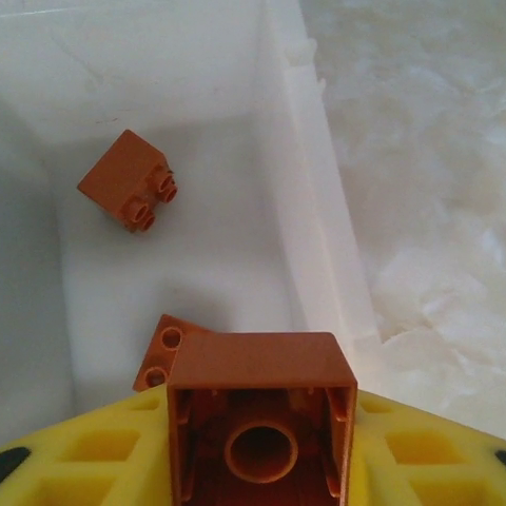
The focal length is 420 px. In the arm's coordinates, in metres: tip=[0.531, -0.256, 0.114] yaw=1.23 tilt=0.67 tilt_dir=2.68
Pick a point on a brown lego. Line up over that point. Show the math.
Brown lego: pixel (130, 179)
Where the gripper would land: (261, 407)
Error right in the image ≈ -0.046 m
Error up in the image ≈ 0.076 m
Image right, in the arm's axes = (cos(yaw), sin(yaw)) = (cos(1.23), sin(1.23)) = (0.334, 0.942)
Image up, in the arm's axes = (-sin(yaw), cos(yaw)) = (-0.942, 0.334)
Move = error right × image right + error up × image up = -0.046 × (0.334, 0.942) + 0.076 × (-0.942, 0.334) = (-0.087, -0.018) m
Goal = tip + move = (0.531, -0.256) + (-0.087, -0.018) = (0.444, -0.274) m
Distance to move = √((-0.087)² + (-0.018)²) = 0.089 m
Already lined up (within 0.02 m)? 0.089 ≥ 0.02, so no
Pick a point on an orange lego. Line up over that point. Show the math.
Orange lego: pixel (172, 329)
Where the gripper would land: (261, 407)
Error right in the image ≈ -0.028 m
Error up in the image ≈ 0.020 m
Image right, in the arm's axes = (cos(yaw), sin(yaw)) = (cos(1.23), sin(1.23)) = (0.334, 0.942)
Image up, in the arm's axes = (-sin(yaw), cos(yaw)) = (-0.942, 0.334)
Move = error right × image right + error up × image up = -0.028 × (0.334, 0.942) + 0.020 × (-0.942, 0.334) = (-0.028, -0.020) m
Goal = tip + move = (0.531, -0.256) + (-0.028, -0.020) = (0.503, -0.276) m
Distance to move = √((-0.028)² + (-0.020)²) = 0.034 m
Already lined up (within 0.02 m)? 0.034 ≥ 0.02, so no
